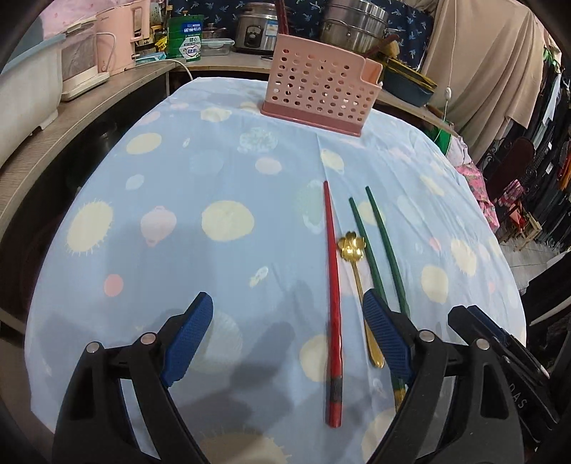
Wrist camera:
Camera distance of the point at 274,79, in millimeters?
283 millimeters
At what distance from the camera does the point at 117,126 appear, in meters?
0.416 meters
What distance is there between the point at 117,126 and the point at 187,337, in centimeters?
63.3 centimeters
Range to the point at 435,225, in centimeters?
24.6 centimeters
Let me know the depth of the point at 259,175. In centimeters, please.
22.9 centimeters
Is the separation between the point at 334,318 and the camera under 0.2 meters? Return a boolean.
true
